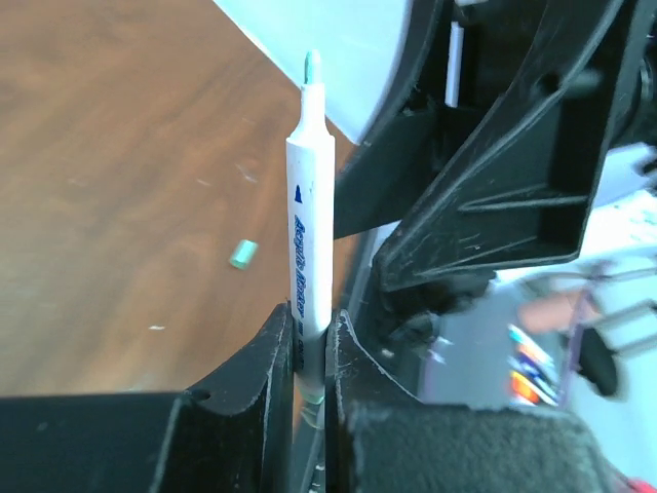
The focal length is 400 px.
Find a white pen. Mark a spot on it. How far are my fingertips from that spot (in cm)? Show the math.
Where the fingertips would meet: pixel (312, 316), depth ≈ 14.8 cm
White pen: pixel (311, 144), depth ≈ 9.4 cm
Ahead = object depth - fingertip depth = 9.4 - 14.8 = -5.4 cm
Right of the fingertips ≈ 0.3 cm
Down from the fingertips ≈ -4.9 cm
Straight-line distance = sqrt(ahead^2 + right^2 + down^2) = sqrt((-5.4)^2 + 0.3^2 + (-4.9)^2) = 7.3 cm
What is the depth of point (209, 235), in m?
0.403
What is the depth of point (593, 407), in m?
2.091
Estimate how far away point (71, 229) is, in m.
0.316
